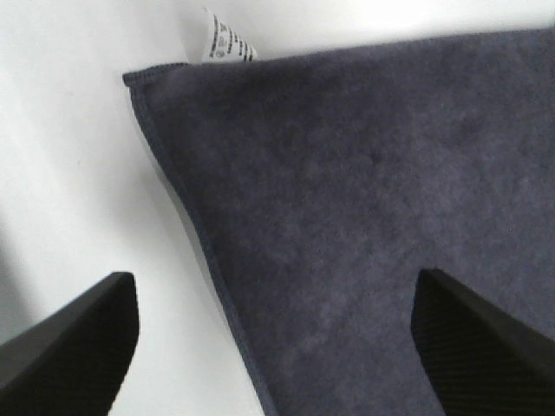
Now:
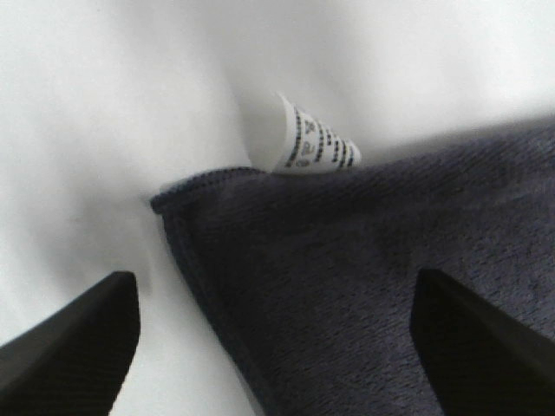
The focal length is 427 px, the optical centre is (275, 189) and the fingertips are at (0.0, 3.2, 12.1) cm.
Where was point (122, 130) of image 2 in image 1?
[99, 30]
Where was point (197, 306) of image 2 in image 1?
[153, 159]
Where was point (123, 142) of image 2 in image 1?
[99, 38]
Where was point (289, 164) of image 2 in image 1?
[211, 53]
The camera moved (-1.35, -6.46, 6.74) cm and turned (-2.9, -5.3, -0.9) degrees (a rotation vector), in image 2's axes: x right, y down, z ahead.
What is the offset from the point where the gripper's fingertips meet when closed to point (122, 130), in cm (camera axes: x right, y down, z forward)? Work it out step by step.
Same point in image 1: (99, 30)
Lens distortion: small
Without the rotation = (99, 30) rotated by (2.9, 5.3, 0.9) degrees = (143, 8)
Parallax in y = 8 - 130 = -122 px
Pixels from centre = 8 - 189 = -181 px
Depth = (focal length * move down - pixels from centre * move ahead) / parallax = (427 * (-6.46) - (-181) * 6.74) / (-122) = (-2758.42 - (-1219.94)) / (-122) = -1538.48 / (-122) = 12.6 cm
Right of the camera = (x - centre x) * depth / focal length = (122 - 275) * 12.6 / 427 = -4.5 cm
Down from the camera = (y - centre y) * depth / focal length = (130 - 189) * 12.6 / 427 = -1.7 cm
Offset = (right, down, depth) - fingertips = (-4.5, -1.7, 12.6) - (0.0, 3.2, 12.1) = (-4.5, -4.9, 0.5) cm
Between the fingers? no
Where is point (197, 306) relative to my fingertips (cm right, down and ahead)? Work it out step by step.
Same point in image 1: (153, 159)
Lens distortion: small
Without the rotation = (153, 159) rotated by (2.9, 5.3, 0.9) degrees = (195, 136)
Parallax in y = 136 - 306 = -170 px
Pixels from centre = 136 - 189 = -53 px
Depth = (focal length * move down - pixels from centre * move ahead) / parallax = (427 * (-6.46) - (-53) * 6.74) / (-170) = (-2758.42 - (-357.22)) / (-170) = -2401.2 / (-170) = 14.1 cm
Right of the camera = (x - centre x) * depth / focal length = (197 - 275) * 14.1 / 427 = -2.6 cm
Down from the camera = (y - centre y) * depth / focal length = (306 - 189) * 14.1 / 427 = 3.9 cm
Offset = (right, down, depth) - fingertips = (-2.6, 3.9, 14.1) - (0.0, 3.2, 12.1) = (-2.6, 0.7, 2.0) cm
Between the fingers? no
